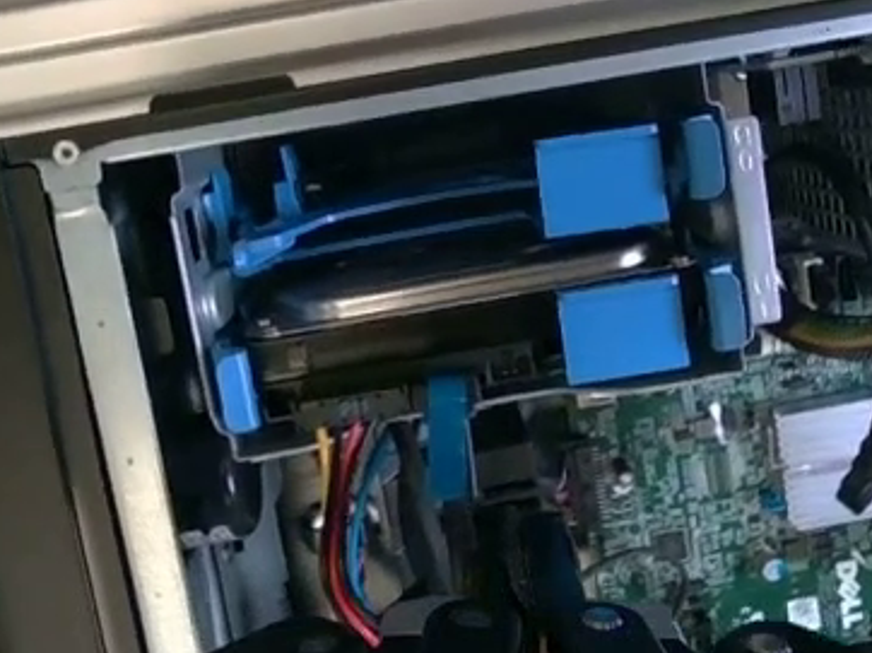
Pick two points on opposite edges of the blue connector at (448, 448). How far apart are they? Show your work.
True size: about 2.6 cm
Opposite edges: (446, 376), (450, 499)
Size in the image = sqrt((450 - 446)^2 + (499 - 376)^2) = 123 px
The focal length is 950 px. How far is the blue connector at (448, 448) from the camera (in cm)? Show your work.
Distance from the camera = focal length * true size / size in the image = 950 * 2.6 / 123 = 20.1 cm
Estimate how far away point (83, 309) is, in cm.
18.4
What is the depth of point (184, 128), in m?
0.181
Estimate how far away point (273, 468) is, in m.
0.253
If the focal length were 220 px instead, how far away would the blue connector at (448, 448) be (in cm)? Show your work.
Distance from the camera = focal length * true size / size in the image = 220 * 2.6 / 123 = 4.7 cm
